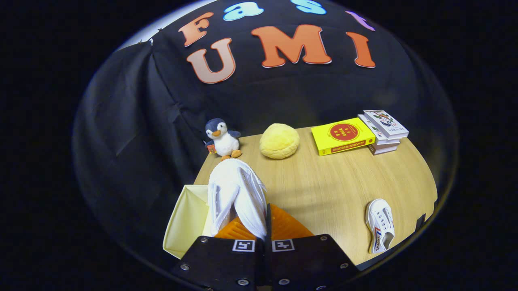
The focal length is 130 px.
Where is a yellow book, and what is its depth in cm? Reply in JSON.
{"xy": [342, 135], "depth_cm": 47.8}
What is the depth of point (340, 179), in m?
0.39
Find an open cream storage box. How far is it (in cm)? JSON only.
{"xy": [184, 220], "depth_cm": 27.0}
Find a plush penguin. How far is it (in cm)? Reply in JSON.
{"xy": [222, 139], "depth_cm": 56.9}
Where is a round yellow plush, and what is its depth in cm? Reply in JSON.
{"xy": [279, 140], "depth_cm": 48.1}
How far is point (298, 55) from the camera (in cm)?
45.1
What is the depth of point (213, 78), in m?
0.61
